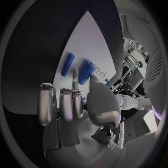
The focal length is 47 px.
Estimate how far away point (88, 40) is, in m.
0.091
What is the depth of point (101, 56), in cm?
14.4
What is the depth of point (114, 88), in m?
1.405
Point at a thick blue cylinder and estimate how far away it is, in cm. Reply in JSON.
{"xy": [84, 71], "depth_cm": 12.9}
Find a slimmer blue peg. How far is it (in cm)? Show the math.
Position in the image: (67, 64)
Edge pixels: (62, 75), (72, 53)
Size in pixels = √((72 - 62)² + (75 - 53)²) = 24 px
Actual size ≈ 5.4 cm
Distance from the camera = focal length × actual size / size in pixels = 47 × 5.4 / 24 = 10.6 cm
